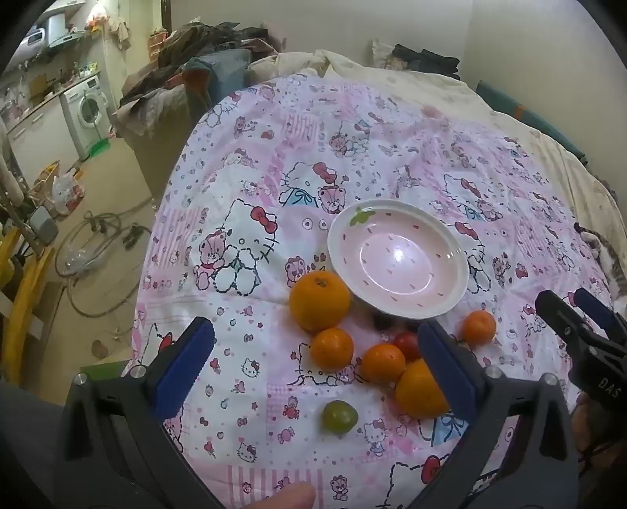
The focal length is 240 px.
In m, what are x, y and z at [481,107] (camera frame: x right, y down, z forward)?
(0.836, -0.723, 0.836)

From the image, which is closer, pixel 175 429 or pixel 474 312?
pixel 175 429

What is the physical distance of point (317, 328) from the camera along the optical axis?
8.88 inches

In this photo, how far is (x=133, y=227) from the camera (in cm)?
93.3

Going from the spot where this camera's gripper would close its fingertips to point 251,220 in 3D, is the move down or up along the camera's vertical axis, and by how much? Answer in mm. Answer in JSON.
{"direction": "up", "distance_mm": 74}

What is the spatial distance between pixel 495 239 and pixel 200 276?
1.515 feet

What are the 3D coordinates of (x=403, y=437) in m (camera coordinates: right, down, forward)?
(0.083, 0.175, 0.165)

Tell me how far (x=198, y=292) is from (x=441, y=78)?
59.18 inches

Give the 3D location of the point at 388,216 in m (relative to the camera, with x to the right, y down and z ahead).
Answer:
(0.113, -0.053, 0.356)

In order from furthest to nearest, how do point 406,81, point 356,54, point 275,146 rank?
point 356,54 > point 406,81 > point 275,146

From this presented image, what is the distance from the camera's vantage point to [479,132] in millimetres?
670

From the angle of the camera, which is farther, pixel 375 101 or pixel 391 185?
pixel 375 101

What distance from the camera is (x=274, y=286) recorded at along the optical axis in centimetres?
26.2

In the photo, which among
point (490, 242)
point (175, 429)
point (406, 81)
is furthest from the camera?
point (406, 81)

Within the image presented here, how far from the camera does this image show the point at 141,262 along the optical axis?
2.735ft

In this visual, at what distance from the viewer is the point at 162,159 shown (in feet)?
2.193

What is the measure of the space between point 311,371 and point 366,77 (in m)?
0.962

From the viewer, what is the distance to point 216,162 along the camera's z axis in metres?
0.385

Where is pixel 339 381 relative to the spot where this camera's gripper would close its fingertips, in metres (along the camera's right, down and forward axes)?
(0.024, 0.091, 0.078)

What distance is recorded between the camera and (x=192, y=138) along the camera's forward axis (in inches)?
14.20

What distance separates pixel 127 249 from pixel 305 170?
97.0 centimetres

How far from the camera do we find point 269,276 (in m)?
0.267

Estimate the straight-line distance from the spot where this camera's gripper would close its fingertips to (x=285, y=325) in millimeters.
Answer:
118

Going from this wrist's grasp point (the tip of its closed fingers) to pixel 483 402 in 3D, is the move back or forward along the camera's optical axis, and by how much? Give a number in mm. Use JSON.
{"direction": "back", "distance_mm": 82}

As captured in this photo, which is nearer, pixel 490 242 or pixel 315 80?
pixel 490 242

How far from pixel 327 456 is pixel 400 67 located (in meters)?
1.705

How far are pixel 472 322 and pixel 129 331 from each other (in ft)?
3.278
